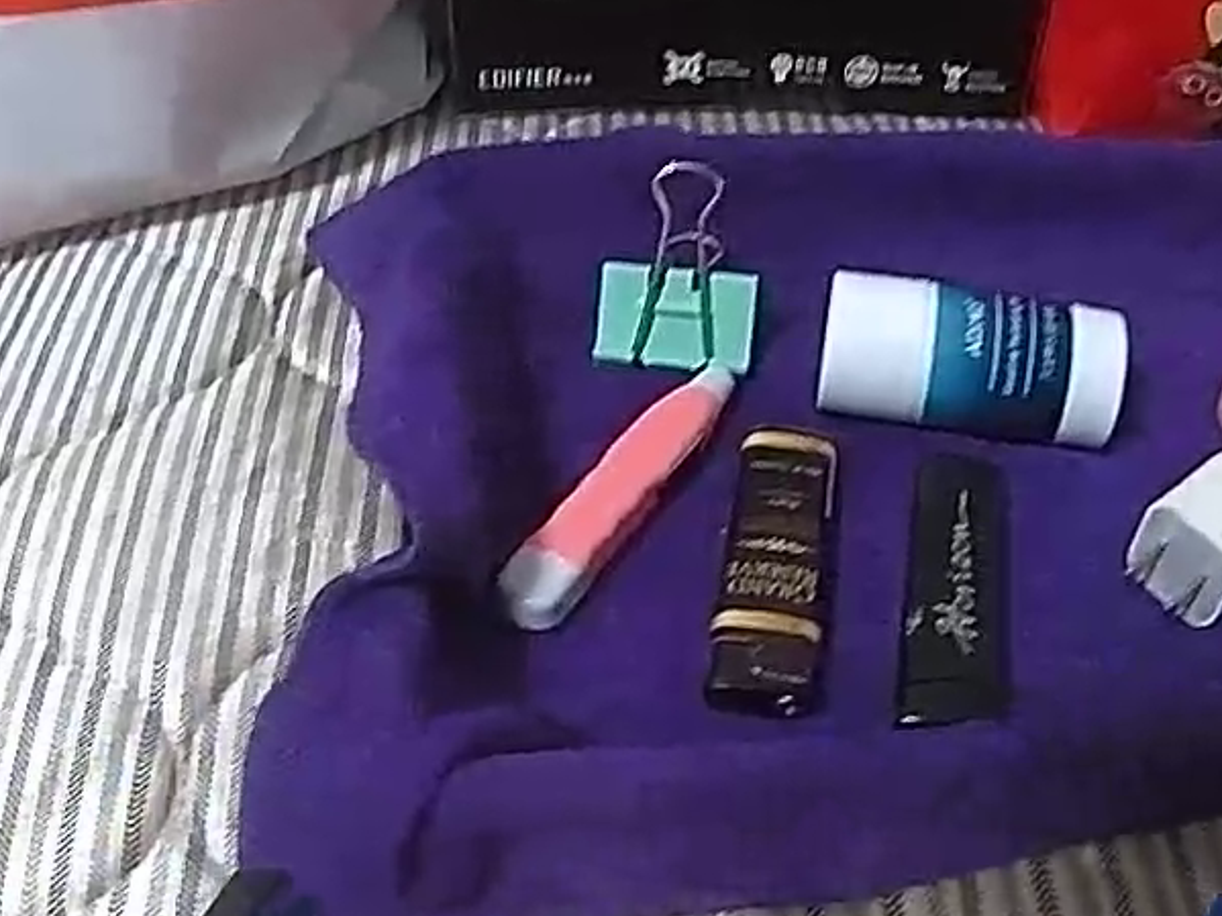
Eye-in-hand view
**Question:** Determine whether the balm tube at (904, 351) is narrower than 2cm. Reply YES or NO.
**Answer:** NO

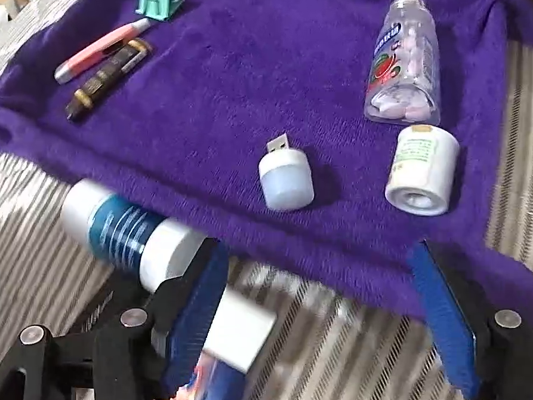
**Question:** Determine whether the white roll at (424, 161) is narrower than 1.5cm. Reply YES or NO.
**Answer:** NO

